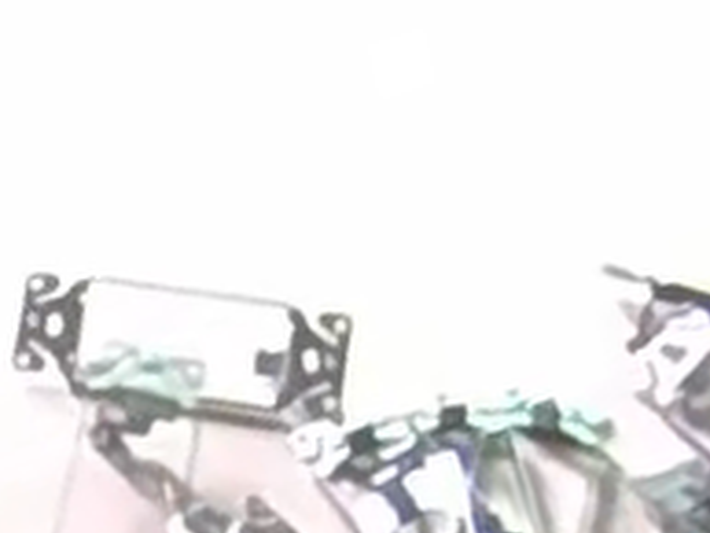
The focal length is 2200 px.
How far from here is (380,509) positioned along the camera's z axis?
0.663 meters

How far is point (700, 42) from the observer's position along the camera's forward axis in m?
0.860

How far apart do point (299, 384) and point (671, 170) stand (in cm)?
17.2

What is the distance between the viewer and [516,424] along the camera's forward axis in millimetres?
703

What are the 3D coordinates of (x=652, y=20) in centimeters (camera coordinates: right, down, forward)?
(11.3, -9.5, 86.7)

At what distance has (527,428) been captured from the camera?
2.314 feet

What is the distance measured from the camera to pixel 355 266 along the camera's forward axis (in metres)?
0.752

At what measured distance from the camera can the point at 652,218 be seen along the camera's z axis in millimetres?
773

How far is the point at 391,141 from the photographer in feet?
2.639

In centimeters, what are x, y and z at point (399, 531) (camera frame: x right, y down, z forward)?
(1.2, 7.7, 65.5)

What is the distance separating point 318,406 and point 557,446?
7.5 cm

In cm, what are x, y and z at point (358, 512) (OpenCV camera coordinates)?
(0.1, 7.3, 66.5)

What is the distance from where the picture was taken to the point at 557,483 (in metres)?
0.693

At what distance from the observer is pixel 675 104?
32.36 inches

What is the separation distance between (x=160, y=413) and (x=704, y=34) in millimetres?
302
